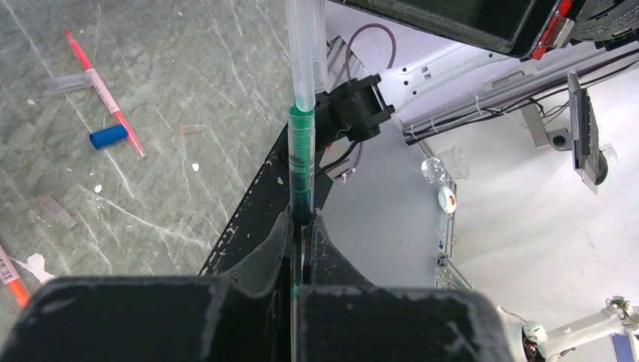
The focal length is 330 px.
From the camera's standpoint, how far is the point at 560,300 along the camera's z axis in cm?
167.1

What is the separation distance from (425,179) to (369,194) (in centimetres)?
28.0

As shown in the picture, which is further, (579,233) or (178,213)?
(579,233)

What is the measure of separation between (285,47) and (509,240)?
131.6 centimetres

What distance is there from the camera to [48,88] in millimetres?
302

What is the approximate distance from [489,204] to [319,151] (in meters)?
0.964

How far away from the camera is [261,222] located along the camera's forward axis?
441 millimetres

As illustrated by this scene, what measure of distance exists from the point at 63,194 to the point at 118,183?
4.7 centimetres

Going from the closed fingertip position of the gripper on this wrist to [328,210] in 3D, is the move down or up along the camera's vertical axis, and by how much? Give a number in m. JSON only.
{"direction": "down", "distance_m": 0.027}

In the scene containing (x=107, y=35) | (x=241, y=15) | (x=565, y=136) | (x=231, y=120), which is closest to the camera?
(x=107, y=35)

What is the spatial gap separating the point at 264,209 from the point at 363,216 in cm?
22.4

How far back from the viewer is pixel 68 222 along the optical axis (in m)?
0.287

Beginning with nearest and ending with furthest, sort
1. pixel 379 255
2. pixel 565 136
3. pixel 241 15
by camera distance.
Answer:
pixel 241 15
pixel 379 255
pixel 565 136

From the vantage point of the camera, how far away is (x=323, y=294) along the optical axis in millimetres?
33

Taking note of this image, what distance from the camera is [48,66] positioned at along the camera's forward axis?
31.1 cm

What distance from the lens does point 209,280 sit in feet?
0.119

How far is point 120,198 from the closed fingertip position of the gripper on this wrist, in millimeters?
262

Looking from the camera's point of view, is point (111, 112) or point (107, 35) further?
point (107, 35)

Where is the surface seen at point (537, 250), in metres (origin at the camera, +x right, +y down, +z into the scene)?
(0.976, 0.301, 1.436)

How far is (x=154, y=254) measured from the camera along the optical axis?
13.21 inches

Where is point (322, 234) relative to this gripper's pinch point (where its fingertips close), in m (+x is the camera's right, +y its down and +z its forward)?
(0.008, 0.001, -0.036)

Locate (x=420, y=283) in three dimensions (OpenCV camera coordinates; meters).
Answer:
(0.220, 0.216, 0.700)

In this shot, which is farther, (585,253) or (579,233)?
(585,253)

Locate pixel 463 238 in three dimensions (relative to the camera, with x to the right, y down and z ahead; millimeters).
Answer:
(661, 253, 1477)

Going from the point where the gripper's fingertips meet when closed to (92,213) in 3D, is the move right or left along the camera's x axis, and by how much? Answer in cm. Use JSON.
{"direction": "left", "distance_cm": 20.9}

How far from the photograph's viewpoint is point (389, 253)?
2.108 ft

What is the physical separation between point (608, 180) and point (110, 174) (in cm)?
134.3
